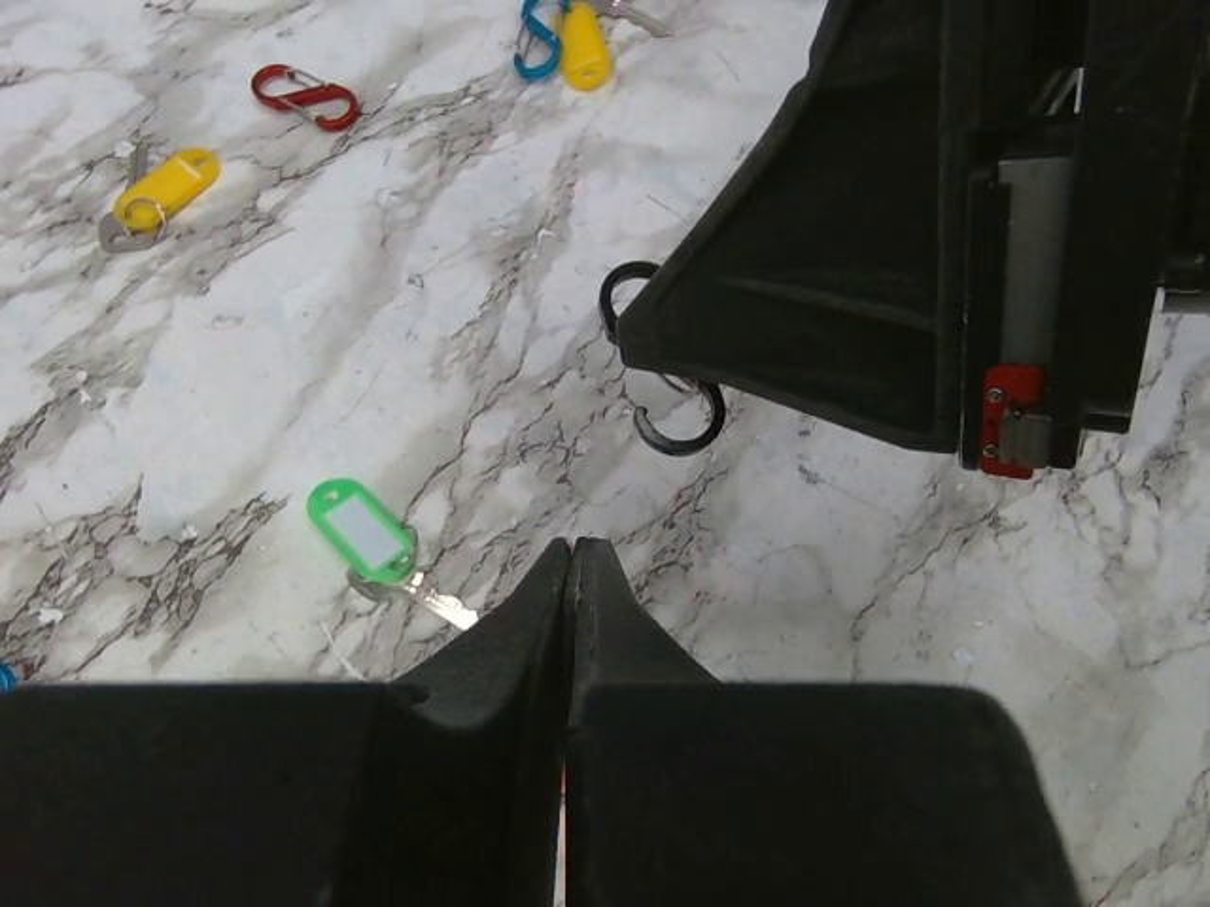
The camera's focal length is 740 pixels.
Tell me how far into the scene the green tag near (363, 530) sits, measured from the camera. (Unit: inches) Estimated at 10.7 inches.
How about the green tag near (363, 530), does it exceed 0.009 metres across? Yes.
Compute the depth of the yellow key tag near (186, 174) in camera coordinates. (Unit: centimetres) Estimated at 32.0 centimetres.
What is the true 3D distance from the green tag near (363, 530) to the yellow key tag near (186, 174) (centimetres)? Approximately 18.4 centimetres.
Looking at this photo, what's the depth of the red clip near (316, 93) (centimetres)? The camera is 33.1 centimetres from the red clip near (316, 93).
